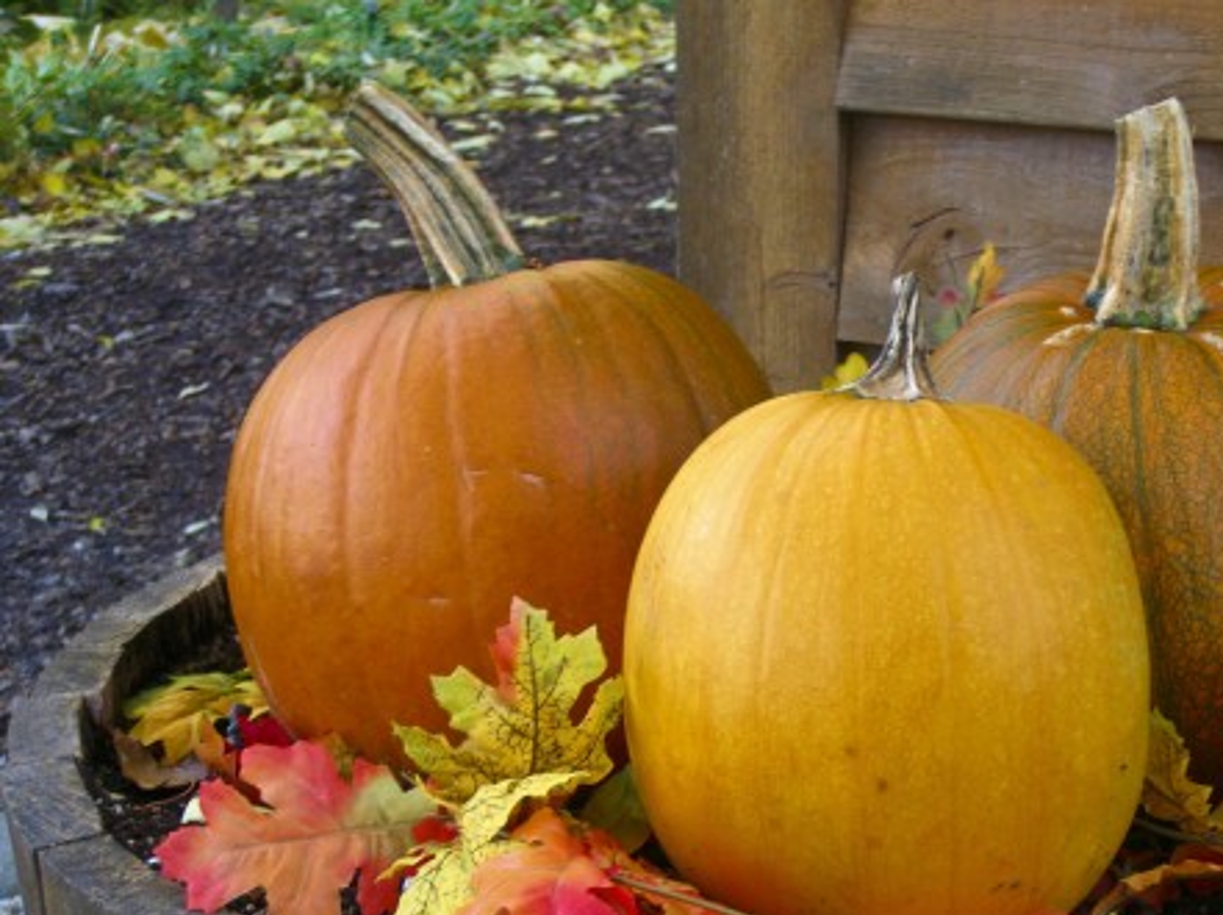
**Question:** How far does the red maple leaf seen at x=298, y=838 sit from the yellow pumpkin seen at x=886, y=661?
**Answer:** approx. 0.29 metres

